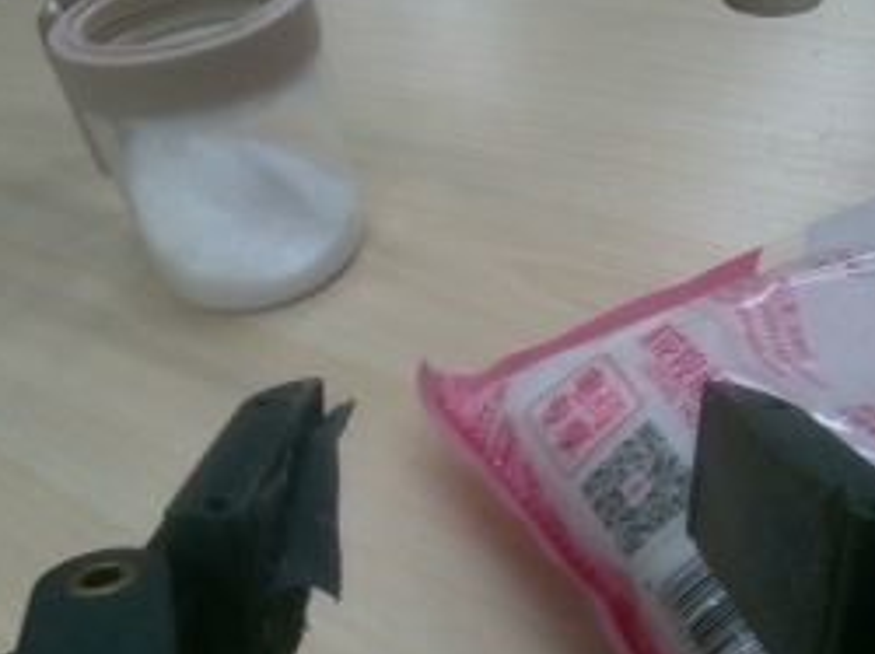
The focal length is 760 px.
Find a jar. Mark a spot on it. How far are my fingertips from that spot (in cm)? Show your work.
Where the fingertips would meet: pixel (498, 439), depth ≈ 11.2 cm
Jar: pixel (187, 50), depth ≈ 20.2 cm
Ahead = object depth − fingertip depth = 20.2 − 11.2 = 9.0 cm
Right of the fingertips ≈ -7.6 cm
Down from the fingertips ≈ -9.7 cm
Straight-line distance = √(ahead² + right² + down²) = √(9.0² + (-7.6)² + (-9.7)²) = 15.3 cm
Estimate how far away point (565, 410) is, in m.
0.171
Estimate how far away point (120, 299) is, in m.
0.284
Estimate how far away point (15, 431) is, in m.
0.242
